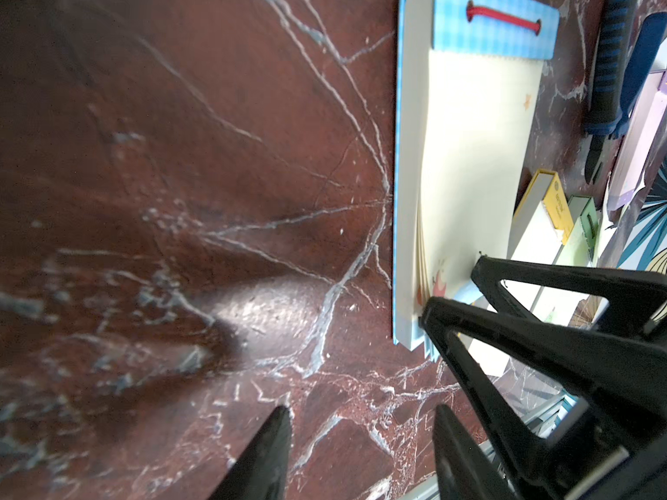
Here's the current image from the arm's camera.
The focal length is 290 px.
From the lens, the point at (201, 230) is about nine centimetres away.
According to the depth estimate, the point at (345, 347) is fourteen centimetres from the camera.
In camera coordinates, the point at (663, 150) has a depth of forty-nine centimetres.
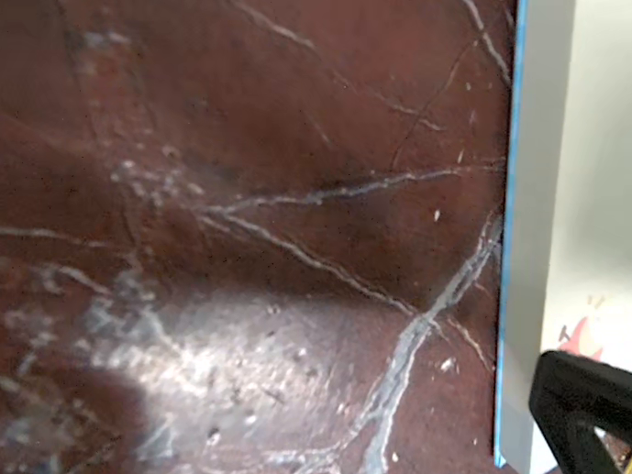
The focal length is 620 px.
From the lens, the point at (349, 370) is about thirteen centimetres away.
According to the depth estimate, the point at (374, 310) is thirteen centimetres from the camera.
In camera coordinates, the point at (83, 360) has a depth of ten centimetres.
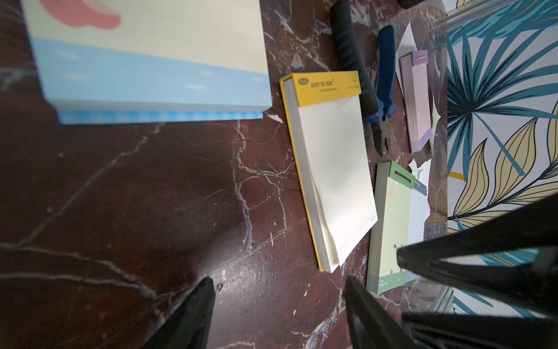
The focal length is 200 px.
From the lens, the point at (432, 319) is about eight centimetres away.
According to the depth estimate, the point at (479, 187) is fifty-six centimetres from the camera.
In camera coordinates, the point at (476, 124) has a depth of fifty-six centimetres.
